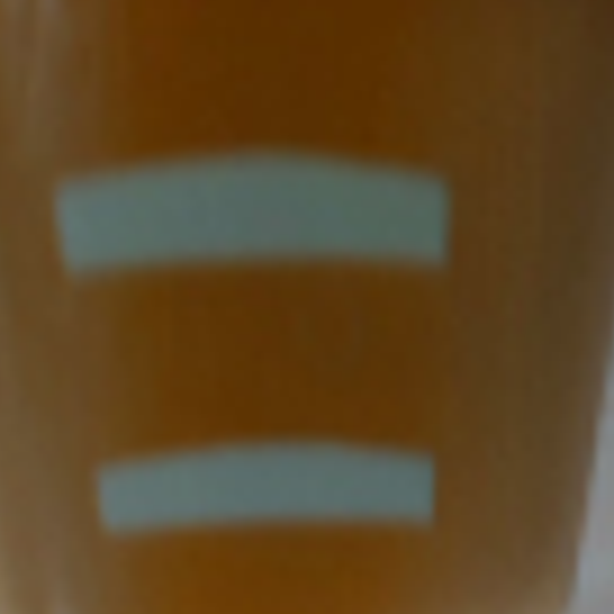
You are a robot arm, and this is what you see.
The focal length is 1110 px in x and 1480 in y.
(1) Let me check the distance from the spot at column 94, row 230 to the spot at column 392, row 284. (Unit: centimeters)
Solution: 2.0 cm
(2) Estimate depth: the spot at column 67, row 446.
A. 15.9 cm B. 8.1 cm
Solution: B
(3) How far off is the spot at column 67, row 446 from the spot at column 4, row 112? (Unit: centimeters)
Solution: 2.1 cm
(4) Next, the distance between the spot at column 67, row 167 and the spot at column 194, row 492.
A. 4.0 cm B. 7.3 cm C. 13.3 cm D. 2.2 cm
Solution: D
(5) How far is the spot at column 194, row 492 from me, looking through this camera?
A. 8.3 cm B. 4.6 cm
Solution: A
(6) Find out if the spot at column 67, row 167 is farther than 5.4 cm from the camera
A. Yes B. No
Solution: A
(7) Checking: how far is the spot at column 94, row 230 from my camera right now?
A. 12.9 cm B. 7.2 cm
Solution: B
